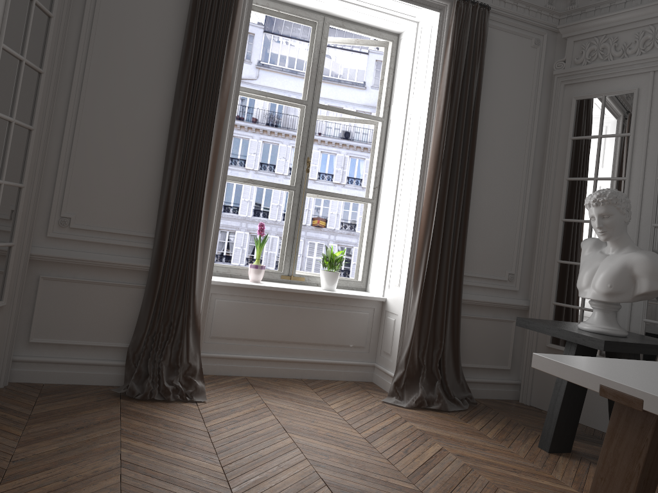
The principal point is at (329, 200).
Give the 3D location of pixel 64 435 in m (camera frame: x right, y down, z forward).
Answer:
(-1.27, 1.13, 2.74)

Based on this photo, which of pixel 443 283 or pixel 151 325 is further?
pixel 443 283

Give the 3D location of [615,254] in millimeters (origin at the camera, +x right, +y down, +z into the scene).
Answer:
(1816, 343, 3596)

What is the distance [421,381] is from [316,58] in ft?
8.98

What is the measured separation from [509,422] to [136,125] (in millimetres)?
3261

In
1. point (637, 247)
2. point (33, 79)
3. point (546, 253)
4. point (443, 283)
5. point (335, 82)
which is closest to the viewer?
point (33, 79)

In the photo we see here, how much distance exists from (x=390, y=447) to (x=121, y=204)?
2.22m

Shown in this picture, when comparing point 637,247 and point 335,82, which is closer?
point 637,247

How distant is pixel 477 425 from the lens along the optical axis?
3.80 metres

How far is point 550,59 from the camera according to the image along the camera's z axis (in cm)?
489

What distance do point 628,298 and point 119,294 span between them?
3.17 metres

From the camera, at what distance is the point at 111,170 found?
3.65m

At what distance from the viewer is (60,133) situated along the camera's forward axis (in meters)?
3.55

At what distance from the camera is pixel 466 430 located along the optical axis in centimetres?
367

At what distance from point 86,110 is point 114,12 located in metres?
0.67

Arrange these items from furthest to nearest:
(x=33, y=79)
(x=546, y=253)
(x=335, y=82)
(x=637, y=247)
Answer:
(x=335, y=82) → (x=546, y=253) → (x=637, y=247) → (x=33, y=79)

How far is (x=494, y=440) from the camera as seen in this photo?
3535mm

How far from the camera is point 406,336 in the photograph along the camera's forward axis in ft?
13.9

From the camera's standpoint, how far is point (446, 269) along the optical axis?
429 centimetres

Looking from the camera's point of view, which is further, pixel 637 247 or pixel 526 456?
pixel 637 247

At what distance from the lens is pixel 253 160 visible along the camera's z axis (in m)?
7.59

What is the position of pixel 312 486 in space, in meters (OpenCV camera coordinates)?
(-0.07, 1.28, 2.54)

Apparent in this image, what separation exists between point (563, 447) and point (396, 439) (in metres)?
1.06
